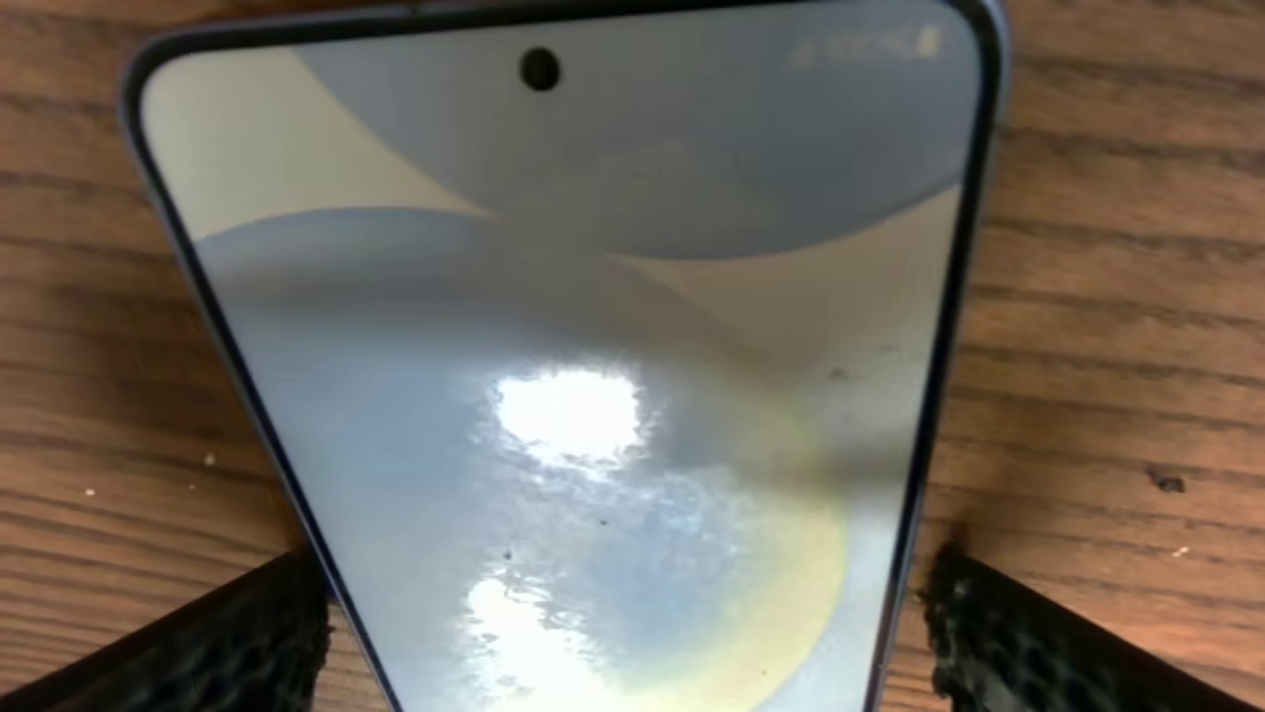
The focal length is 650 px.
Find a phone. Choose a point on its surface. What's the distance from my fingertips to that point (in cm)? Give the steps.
Where the fingertips would meet: pixel (627, 585), depth ≈ 9.5 cm
Phone: pixel (574, 228), depth ≈ 6.4 cm
Ahead = object depth - fingertip depth = 6.4 - 9.5 = -3.1 cm
Right of the fingertips ≈ -0.5 cm
Down from the fingertips ≈ -4.7 cm
Total distance = √(ahead² + right² + down²) = √((-3.1)² + (-0.5)² + (-4.7)²) = 5.7 cm
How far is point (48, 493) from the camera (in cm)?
8.8
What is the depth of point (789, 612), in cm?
9.4
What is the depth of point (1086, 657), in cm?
6.6
